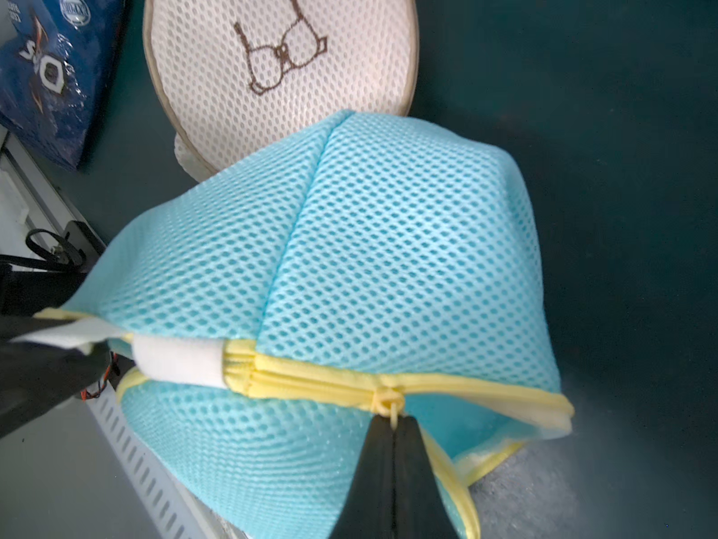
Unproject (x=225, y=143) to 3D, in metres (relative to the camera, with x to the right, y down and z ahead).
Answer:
(-0.078, -0.070, 0.187)

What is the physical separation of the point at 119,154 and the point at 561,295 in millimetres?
407

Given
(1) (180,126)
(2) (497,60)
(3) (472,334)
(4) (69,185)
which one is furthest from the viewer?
(4) (69,185)

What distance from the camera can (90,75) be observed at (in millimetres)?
330

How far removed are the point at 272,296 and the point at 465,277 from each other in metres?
0.057

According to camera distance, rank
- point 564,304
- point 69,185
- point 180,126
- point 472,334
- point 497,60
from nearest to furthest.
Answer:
point 472,334 → point 564,304 → point 497,60 → point 180,126 → point 69,185

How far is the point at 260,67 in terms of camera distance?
17.2cm

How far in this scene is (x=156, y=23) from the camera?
7.07 inches

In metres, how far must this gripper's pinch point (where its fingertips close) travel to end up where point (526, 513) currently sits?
0.119

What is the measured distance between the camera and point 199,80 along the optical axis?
18.2 centimetres

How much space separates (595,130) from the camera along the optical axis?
14.7 centimetres

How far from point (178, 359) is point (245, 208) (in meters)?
0.045

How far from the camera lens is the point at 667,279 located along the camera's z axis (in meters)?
0.131

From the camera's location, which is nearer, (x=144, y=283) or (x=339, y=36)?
(x=144, y=283)

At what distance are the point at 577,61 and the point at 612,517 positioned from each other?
0.717ft

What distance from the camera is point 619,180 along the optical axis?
5.55 inches

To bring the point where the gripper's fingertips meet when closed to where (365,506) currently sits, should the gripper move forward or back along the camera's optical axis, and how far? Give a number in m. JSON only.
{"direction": "back", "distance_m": 0.034}

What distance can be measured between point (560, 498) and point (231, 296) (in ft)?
0.590

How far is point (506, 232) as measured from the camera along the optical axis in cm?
9.4

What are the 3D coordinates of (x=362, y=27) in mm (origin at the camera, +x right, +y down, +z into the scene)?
(2, -118, 156)

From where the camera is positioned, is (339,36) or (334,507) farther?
(339,36)

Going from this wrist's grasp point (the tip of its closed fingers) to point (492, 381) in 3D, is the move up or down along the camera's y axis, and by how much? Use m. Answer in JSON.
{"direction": "up", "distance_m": 0.019}

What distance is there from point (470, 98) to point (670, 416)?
7.28 inches

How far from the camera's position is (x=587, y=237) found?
0.479ft

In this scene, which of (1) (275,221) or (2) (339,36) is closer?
(1) (275,221)

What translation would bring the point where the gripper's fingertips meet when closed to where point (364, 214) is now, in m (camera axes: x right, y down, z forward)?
(-0.008, -0.065, 0.003)

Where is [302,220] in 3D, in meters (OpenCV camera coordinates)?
(-0.017, -0.015, 0.099)
